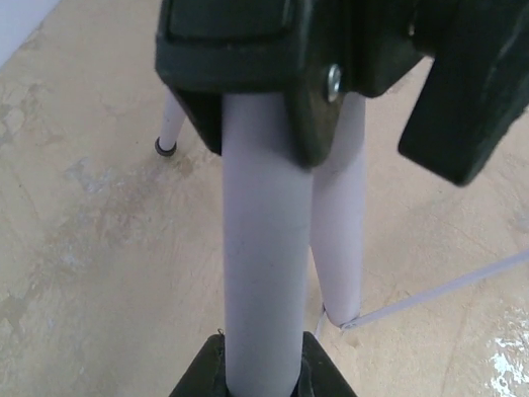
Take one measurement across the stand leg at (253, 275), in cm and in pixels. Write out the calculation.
Actual span ≈ 1.4 cm
Opposite edges: (224, 276), (306, 275)
Apparent span = sqrt((306 - 224)^2 + (276 - 275)^2) = 82 px
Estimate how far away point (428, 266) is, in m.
0.267
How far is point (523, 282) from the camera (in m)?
0.249
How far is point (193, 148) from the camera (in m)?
0.369
